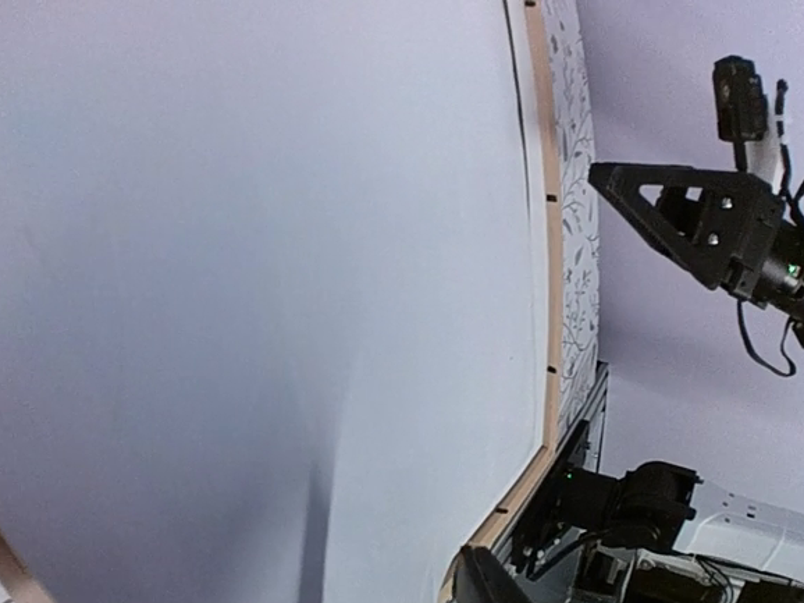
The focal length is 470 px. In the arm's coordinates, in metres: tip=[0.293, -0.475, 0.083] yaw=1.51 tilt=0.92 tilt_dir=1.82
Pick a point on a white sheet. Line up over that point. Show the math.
White sheet: pixel (239, 272)
Where the gripper would land: (190, 462)
Offset right in the image ~ 0.024 m
Offset up in the image ~ 0.058 m
Image right, in the arm's axes = (cos(yaw), sin(yaw)) = (cos(1.51), sin(1.51)) = (0.061, 0.998)
Image up, in the arm's axes = (-sin(yaw), cos(yaw)) = (-0.998, 0.061)
Move = offset right * image right + offset up * image up = 0.024 * (0.061, 0.998) + 0.058 * (-0.998, 0.061) = (-0.056, 0.027) m
Target = tip + move = (0.293, -0.475) + (-0.056, 0.027) = (0.237, -0.448) m
Length of the move = sqrt((-0.056)**2 + 0.027**2) = 0.062 m
Lined up before moving (within 0.02 m)? 0.062 >= 0.02, so no
